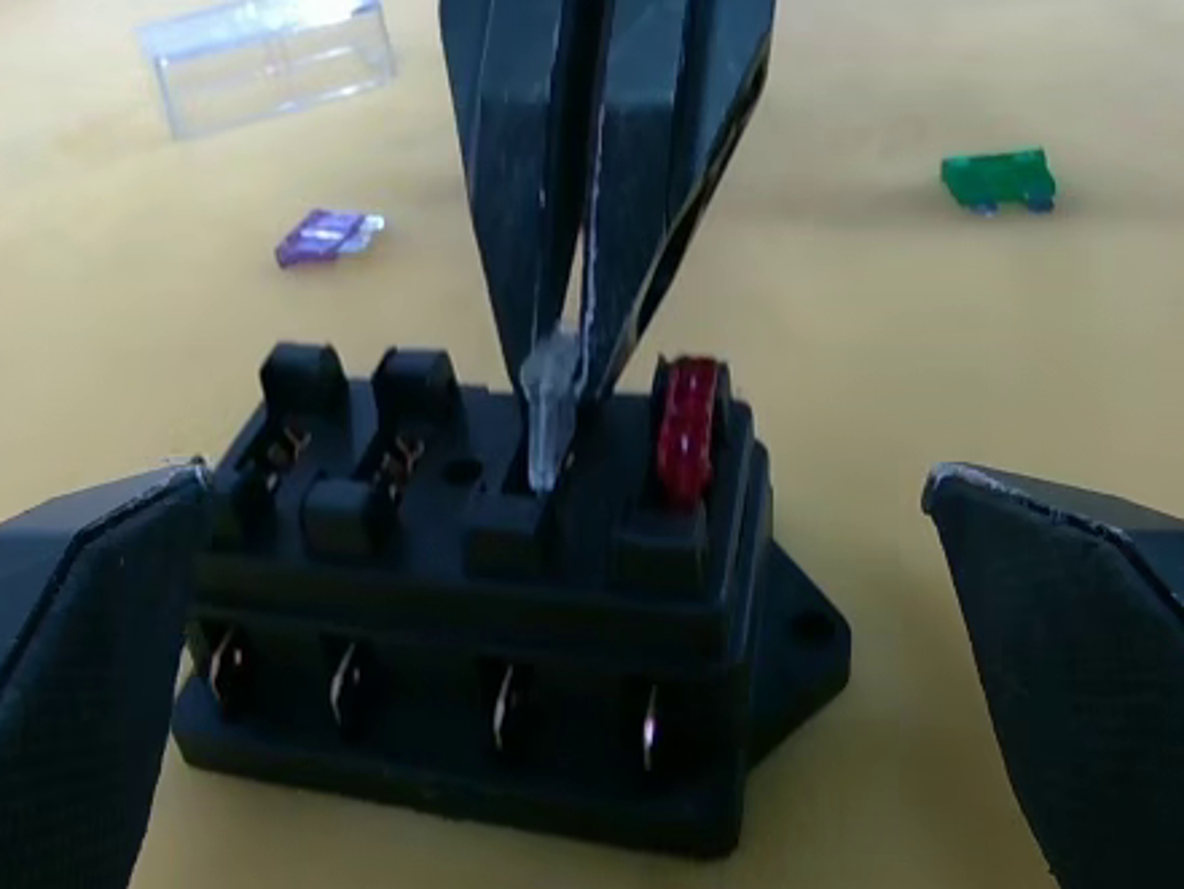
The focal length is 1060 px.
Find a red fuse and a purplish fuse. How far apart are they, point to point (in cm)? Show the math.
Red fuse: pixel (685, 428), depth ≈ 10.3 cm
Purplish fuse: pixel (328, 240), depth ≈ 22.6 cm
Gap in the image plane ≈ 6.2 cm
Depth gap = 22.6 - 10.3 = 12.3 cm
Straight-line distance = √(gap in the image plane² + depth gap²) = √(6.2² + 12.3²) = 13.8 cm
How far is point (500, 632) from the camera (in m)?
0.109
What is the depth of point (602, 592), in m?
0.103
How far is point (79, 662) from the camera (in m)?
0.071
